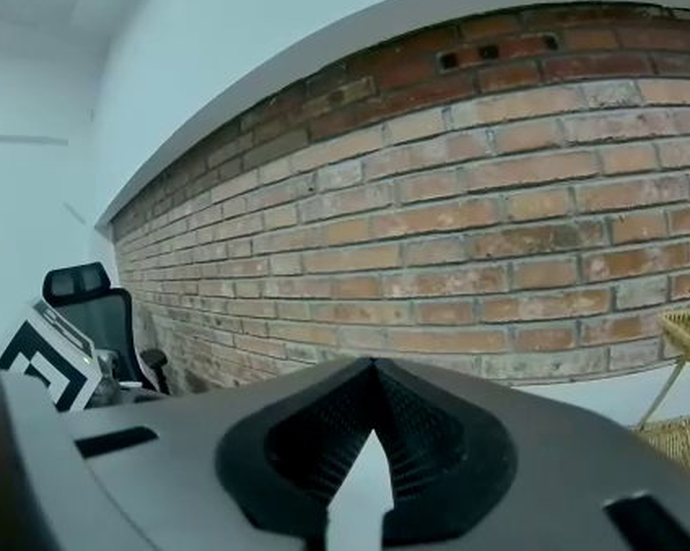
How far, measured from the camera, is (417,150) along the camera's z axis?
392 mm

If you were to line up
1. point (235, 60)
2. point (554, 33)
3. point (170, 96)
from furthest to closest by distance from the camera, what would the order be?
1. point (170, 96)
2. point (235, 60)
3. point (554, 33)

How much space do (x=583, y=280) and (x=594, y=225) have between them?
94 mm

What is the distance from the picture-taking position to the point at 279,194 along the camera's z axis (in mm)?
572

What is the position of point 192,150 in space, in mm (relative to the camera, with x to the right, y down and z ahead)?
(-549, -417, 741)

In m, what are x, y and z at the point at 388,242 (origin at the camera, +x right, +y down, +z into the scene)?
(0.082, -0.061, 0.461)

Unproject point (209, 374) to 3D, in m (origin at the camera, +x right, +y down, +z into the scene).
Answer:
(-0.564, 0.419, 0.965)

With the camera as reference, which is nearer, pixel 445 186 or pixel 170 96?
pixel 445 186

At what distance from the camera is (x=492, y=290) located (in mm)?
382

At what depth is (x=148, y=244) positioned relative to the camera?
42.15 inches

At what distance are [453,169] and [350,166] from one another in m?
0.204

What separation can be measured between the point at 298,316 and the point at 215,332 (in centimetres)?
43.0

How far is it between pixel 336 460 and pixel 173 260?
1.110 meters

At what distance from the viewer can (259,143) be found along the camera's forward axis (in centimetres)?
57.5

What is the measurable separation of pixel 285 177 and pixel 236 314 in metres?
0.447

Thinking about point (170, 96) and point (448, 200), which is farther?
point (170, 96)

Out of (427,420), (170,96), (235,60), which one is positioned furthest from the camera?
(170,96)

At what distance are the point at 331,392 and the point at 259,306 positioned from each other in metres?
0.647

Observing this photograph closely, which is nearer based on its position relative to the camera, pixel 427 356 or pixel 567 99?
pixel 567 99

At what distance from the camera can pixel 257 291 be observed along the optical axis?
677 mm

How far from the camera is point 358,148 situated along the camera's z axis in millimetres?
447

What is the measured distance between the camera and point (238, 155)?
62.3cm

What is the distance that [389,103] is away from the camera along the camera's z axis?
1.291 feet
